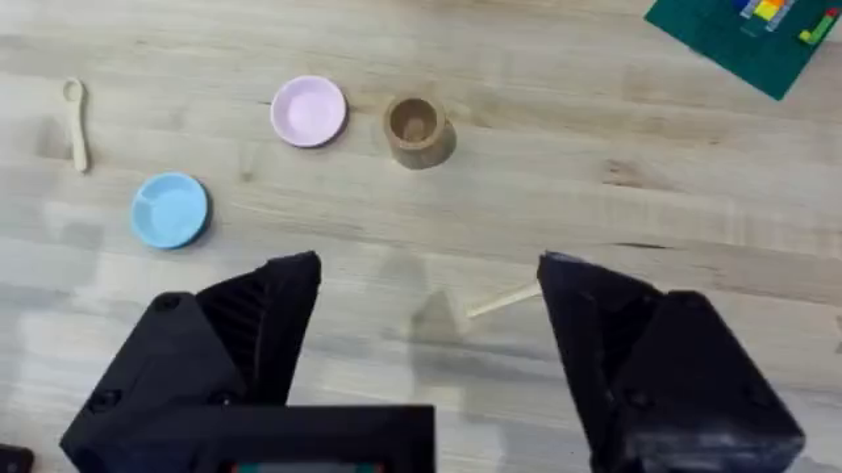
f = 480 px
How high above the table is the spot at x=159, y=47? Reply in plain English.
It's 0.0 cm up.

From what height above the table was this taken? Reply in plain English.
It's 47.3 cm up.

